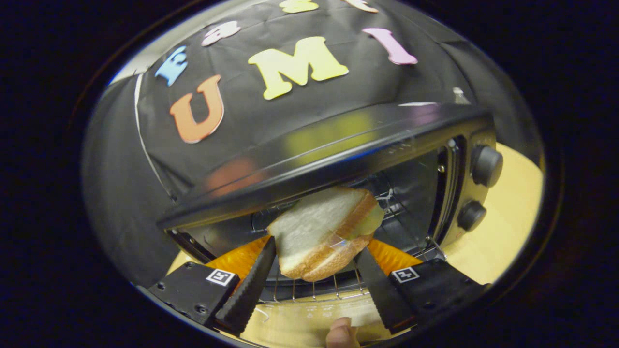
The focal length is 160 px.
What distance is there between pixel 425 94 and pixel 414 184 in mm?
624

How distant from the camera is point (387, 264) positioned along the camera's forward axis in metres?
0.09

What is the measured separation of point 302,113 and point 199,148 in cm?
45.3

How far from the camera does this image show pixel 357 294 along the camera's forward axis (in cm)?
13.8

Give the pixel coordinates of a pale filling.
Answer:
(324, 232)

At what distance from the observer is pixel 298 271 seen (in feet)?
0.38

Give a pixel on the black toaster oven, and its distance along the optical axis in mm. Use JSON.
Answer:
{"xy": [339, 159], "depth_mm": 79}

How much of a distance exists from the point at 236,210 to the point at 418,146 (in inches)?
4.71

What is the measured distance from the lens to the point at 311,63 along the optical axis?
43.1 centimetres

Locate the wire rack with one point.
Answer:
(314, 290)

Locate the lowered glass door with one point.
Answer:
(310,313)

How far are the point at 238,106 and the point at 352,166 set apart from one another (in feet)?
1.95

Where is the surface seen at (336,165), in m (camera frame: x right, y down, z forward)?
(0.012, -0.009, 0.079)

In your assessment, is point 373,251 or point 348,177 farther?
point 373,251

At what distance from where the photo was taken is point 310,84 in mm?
462

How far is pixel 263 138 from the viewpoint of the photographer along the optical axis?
0.53m

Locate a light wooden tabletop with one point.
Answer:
(512,217)

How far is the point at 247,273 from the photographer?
8.2cm

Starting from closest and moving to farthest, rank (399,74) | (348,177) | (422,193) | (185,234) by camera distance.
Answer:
(348,177) → (185,234) → (422,193) → (399,74)

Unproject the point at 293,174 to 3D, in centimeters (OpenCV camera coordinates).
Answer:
(-1.0, -0.3, 8.1)

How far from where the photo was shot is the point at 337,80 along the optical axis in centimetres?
45.1

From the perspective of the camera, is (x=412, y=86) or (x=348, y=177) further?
(x=412, y=86)
